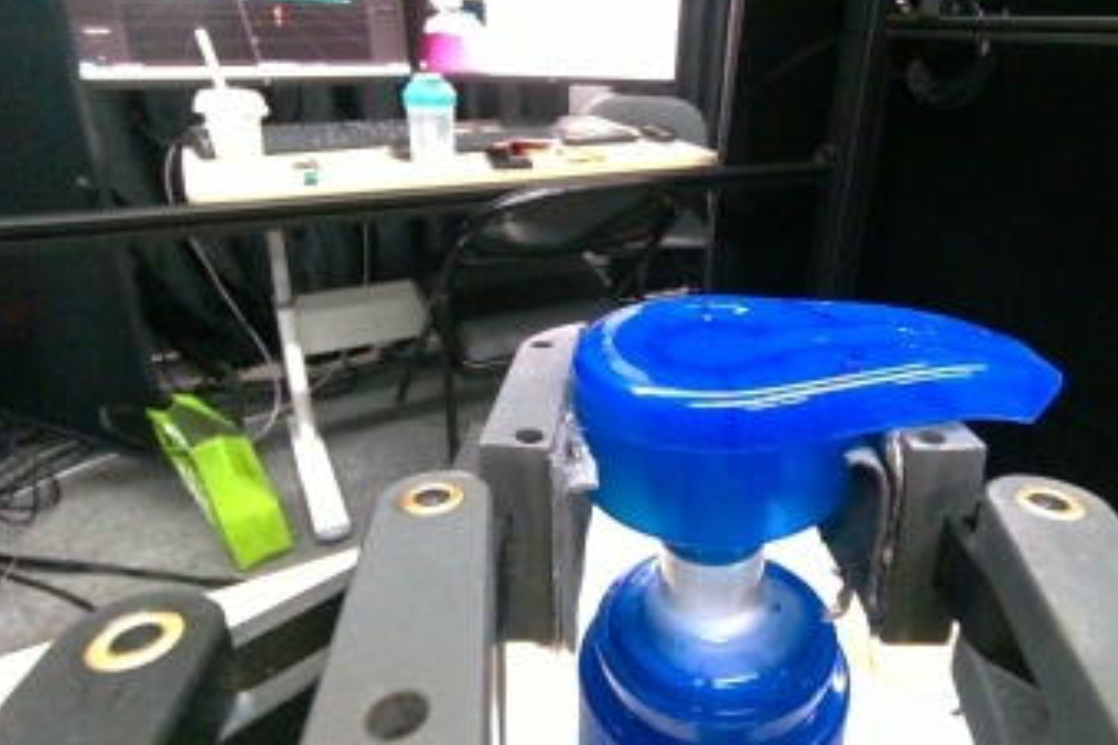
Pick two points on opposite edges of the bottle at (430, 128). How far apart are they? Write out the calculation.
True span ≈ 14.6 cm
Edge pixels: (430, 74), (430, 160)
Span in the image = 160 − 74 = 86 px
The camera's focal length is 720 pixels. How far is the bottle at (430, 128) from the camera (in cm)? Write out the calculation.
Distance = focal length × true span ÷ span in the image = 720 × 14.6 ÷ 86 = 122.2 cm
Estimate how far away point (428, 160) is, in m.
1.292
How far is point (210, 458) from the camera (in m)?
1.268
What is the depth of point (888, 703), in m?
0.435
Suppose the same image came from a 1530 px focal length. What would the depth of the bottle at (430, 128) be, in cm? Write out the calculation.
Distance = focal length × true span ÷ span in the image = 1530 × 14.6 ÷ 86 = 259.7 cm
